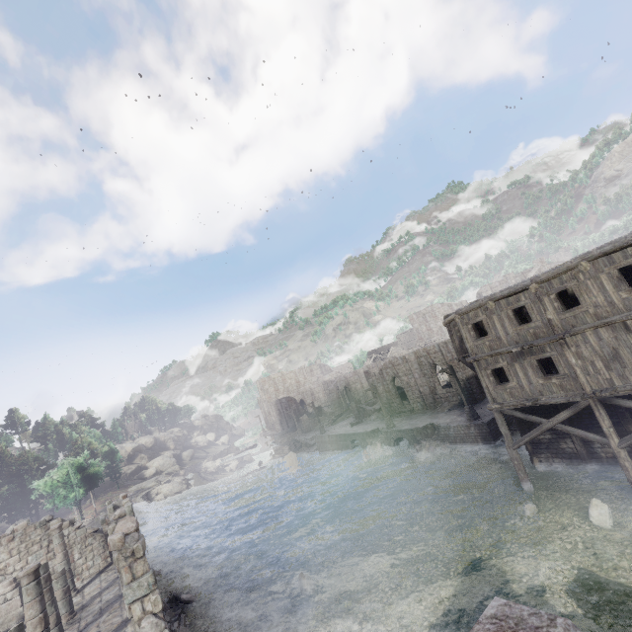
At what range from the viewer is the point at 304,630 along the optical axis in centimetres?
1337

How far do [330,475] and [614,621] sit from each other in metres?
25.7

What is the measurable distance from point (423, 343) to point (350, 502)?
3423 cm

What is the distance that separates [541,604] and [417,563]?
18.4ft

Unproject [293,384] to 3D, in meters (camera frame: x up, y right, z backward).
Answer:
(-17.05, -5.52, -78.50)

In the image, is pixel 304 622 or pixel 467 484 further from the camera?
pixel 467 484

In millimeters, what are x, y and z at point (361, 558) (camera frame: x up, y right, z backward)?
(-13282, 2516, -17312)

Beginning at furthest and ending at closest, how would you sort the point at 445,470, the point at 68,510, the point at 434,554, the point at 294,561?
the point at 68,510 → the point at 445,470 → the point at 294,561 → the point at 434,554

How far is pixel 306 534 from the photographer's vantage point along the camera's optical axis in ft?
73.9

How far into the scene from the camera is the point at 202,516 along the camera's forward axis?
3566 cm

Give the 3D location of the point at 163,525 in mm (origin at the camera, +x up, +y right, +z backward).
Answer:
(-24114, -17532, -36312)

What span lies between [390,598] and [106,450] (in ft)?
246

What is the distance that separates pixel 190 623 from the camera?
15.9 metres

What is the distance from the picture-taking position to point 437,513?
61.0 feet

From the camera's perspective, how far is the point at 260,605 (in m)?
16.0

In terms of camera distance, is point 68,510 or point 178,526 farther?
point 68,510

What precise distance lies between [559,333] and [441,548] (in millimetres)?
11926

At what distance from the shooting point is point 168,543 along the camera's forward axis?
98.3ft

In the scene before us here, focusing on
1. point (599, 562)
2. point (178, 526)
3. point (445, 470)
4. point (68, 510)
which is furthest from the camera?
point (68, 510)

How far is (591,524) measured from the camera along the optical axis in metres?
13.3

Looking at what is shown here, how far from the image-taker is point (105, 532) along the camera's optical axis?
69.9 ft

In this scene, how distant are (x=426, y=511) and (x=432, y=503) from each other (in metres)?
0.84
